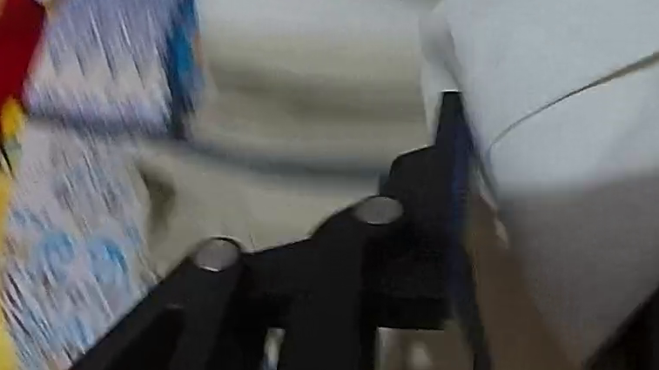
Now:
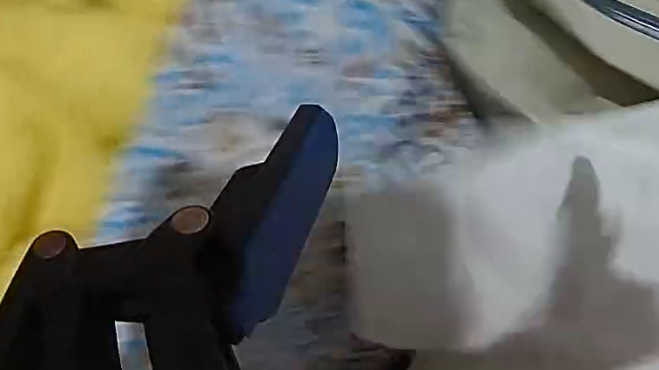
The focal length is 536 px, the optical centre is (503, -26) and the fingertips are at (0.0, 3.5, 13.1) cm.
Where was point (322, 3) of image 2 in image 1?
[78, 253]
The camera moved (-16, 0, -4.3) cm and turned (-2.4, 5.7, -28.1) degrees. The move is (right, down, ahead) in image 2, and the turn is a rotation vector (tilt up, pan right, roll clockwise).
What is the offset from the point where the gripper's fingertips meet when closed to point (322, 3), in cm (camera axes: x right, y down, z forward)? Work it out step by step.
Match in image 1: (78, 253)
Lens distortion: too large to triangulate
Depth by eye ≈ 16.6 cm
Right of the camera ≈ -5.9 cm
Down from the camera ≈ 0.9 cm
From the fingertips = (right, down, depth) - fingertips = (-5.9, 0.9, 16.6) - (0.0, 3.5, 13.1) = (-5.9, -2.6, 3.5) cm
Would the fingertips close on that exact spot? no
